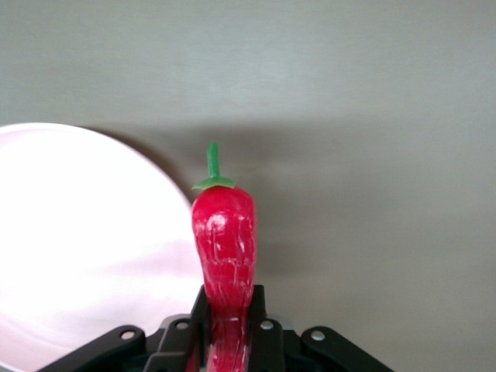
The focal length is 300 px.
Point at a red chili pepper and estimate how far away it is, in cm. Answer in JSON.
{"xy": [225, 220], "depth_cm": 12.4}
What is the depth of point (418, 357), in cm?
26.4
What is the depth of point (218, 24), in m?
0.194
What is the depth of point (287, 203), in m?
0.225
